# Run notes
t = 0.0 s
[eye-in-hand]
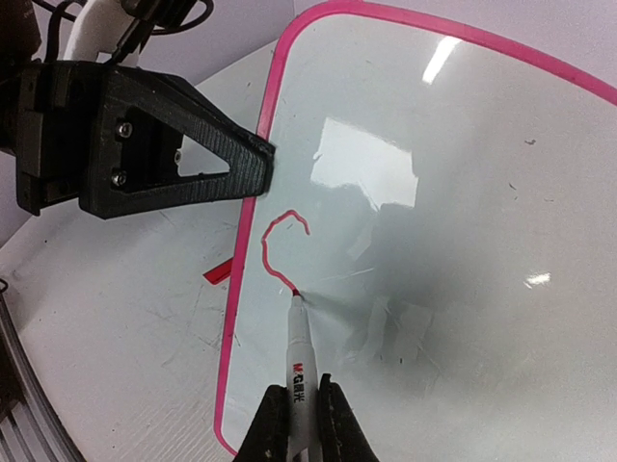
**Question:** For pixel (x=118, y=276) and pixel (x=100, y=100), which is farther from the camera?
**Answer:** pixel (x=118, y=276)

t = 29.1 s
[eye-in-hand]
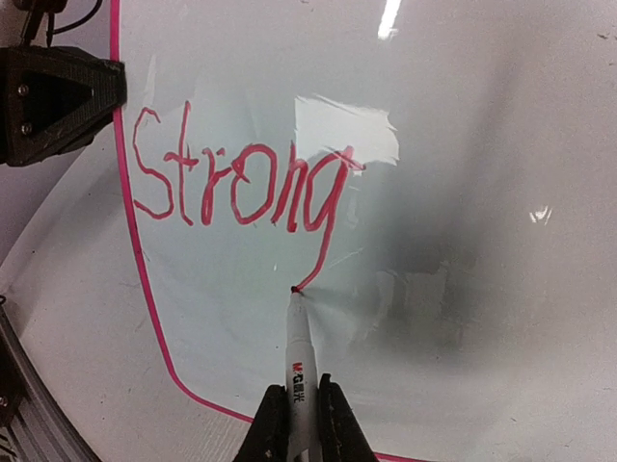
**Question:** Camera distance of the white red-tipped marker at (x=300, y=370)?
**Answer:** ~0.096 m

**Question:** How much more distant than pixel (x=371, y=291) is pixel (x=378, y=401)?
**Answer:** ~0.023 m

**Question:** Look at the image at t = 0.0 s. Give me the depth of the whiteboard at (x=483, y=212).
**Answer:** ~0.108 m

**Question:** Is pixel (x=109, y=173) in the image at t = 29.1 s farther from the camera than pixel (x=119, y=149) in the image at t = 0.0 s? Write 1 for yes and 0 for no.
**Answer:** 1

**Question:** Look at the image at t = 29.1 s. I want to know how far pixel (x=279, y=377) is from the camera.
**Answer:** ~0.172 m

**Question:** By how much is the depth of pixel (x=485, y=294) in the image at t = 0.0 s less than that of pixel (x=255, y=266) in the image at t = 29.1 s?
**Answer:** 0.033 m

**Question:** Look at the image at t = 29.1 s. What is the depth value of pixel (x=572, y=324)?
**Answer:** ~0.106 m

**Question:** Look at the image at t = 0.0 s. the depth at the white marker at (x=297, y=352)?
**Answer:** ~0.107 m

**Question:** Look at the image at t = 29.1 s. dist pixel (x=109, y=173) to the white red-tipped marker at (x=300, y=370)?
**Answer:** ~0.461 m

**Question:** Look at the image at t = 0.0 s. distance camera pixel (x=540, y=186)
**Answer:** ~0.097 m

